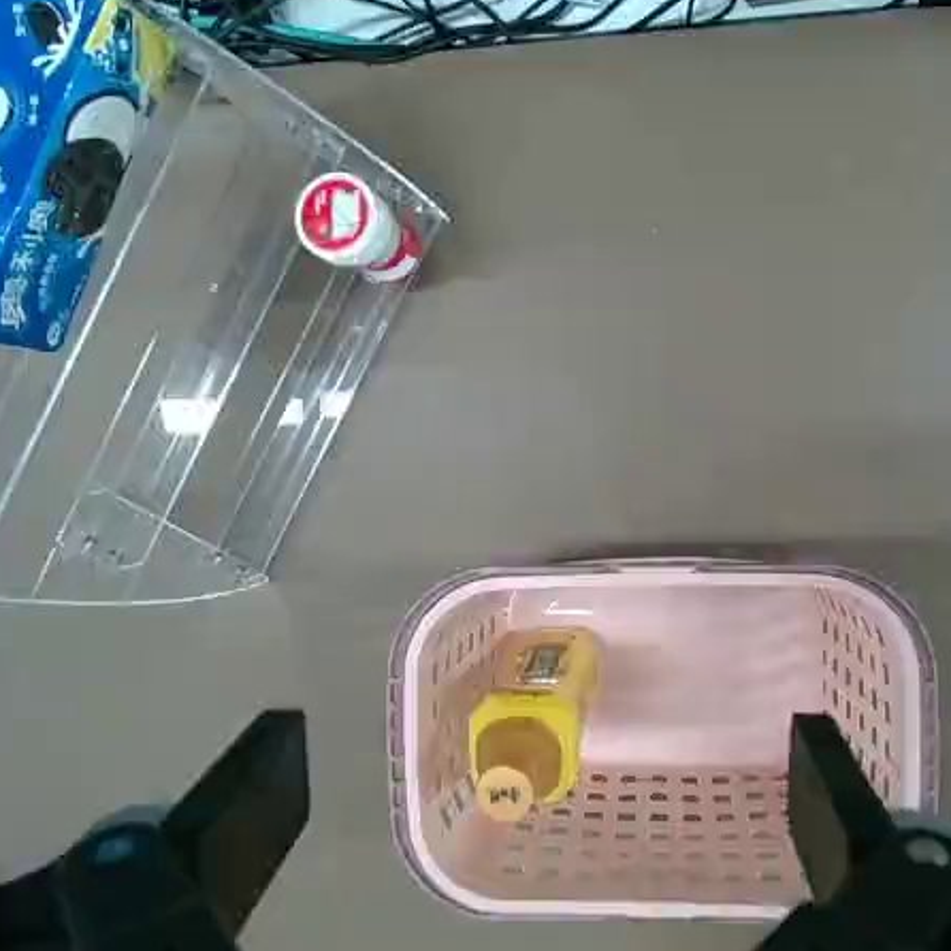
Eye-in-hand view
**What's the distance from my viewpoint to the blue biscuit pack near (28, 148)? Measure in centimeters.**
The depth is 37.8 cm.

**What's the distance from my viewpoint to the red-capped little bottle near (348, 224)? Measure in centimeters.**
The depth is 50.7 cm.

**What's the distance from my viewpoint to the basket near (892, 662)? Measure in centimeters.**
The depth is 45.8 cm.

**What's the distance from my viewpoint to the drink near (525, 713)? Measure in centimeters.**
The depth is 45.3 cm.

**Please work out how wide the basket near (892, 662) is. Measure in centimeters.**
I'd say 19.3 cm.

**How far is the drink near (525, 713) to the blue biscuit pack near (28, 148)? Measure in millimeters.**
Straight line: 368 mm.

